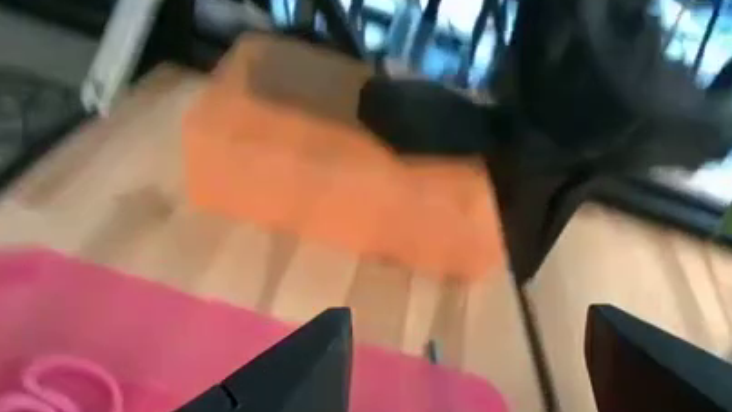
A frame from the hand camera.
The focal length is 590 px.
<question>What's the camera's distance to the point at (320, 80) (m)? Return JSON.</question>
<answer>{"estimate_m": 0.552}</answer>
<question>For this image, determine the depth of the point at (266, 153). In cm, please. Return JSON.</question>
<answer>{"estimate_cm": 41.2}</answer>
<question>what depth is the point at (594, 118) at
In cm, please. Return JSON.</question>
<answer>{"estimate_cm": 24.2}</answer>
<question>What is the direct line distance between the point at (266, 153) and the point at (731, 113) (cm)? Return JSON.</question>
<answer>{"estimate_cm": 28.3}</answer>
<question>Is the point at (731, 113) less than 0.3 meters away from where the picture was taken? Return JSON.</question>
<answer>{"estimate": true}</answer>
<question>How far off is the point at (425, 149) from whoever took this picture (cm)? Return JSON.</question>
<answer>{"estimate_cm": 26.5}</answer>
